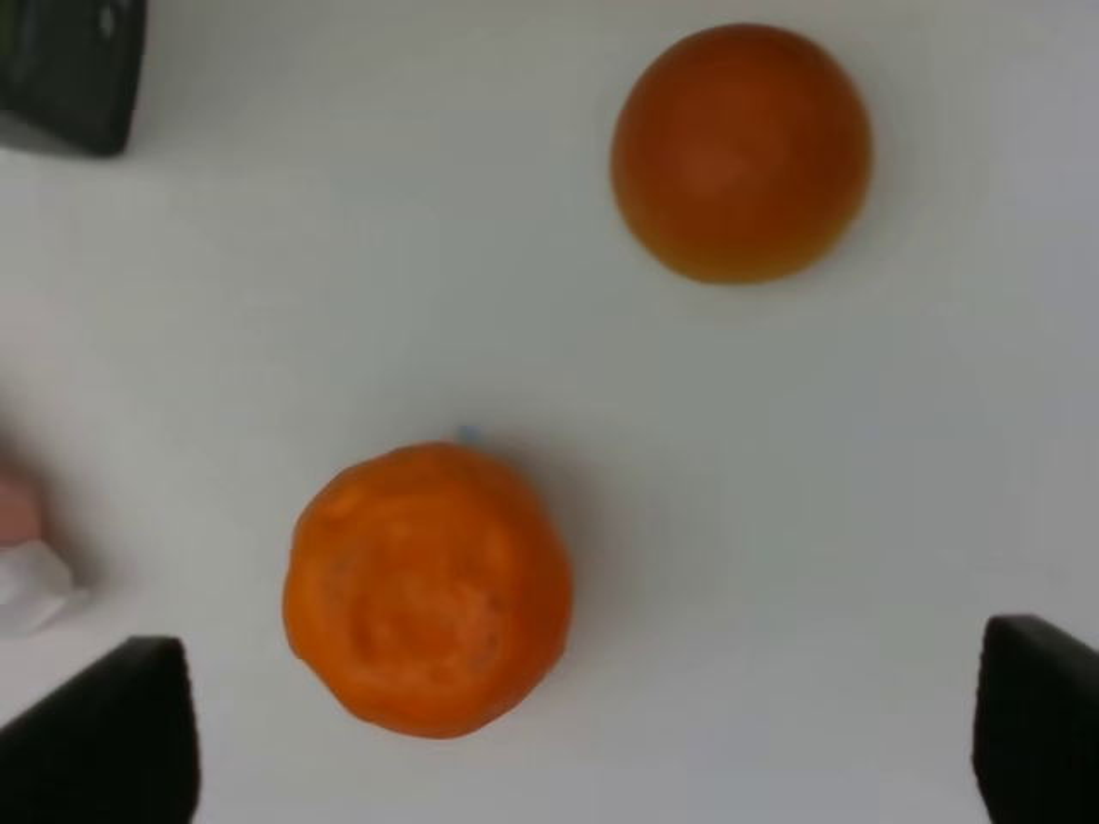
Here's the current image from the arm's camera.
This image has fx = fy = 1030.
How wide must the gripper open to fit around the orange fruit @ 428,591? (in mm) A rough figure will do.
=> 71
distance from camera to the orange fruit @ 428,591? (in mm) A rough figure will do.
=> 249
